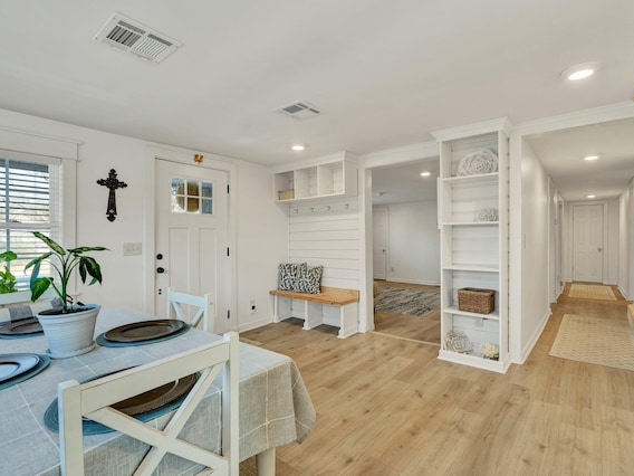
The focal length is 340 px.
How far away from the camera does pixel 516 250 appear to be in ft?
10.3

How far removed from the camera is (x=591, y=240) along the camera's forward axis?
8.42 meters

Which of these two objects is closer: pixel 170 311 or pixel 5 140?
pixel 170 311

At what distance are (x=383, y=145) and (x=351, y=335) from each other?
7.46ft

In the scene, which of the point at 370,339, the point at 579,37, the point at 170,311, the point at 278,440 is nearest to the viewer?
the point at 278,440

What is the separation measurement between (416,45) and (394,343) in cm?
308

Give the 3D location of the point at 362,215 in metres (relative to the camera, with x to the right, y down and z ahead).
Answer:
(0.57, -0.29, 4.32)

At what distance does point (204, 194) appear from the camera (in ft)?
13.5

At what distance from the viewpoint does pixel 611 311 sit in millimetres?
5329

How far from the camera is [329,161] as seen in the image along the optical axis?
4.19m

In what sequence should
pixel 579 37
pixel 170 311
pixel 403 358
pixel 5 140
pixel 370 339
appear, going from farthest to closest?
1. pixel 370 339
2. pixel 403 358
3. pixel 5 140
4. pixel 170 311
5. pixel 579 37

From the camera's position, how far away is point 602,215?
830 centimetres

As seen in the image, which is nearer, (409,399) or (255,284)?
(409,399)

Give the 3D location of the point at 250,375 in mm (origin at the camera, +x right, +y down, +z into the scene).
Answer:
(-232, 483, 1212)

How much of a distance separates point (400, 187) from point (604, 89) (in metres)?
4.45

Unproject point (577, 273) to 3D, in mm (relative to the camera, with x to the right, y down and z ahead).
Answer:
(6528, 876, 8567)

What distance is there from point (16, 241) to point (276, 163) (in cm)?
283

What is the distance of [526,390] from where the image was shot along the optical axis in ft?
8.92

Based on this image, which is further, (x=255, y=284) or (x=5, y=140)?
(x=255, y=284)

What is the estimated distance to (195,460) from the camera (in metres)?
0.99

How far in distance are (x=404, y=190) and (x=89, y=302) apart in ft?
19.2

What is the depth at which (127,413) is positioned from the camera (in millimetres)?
945

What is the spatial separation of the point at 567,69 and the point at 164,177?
359 cm
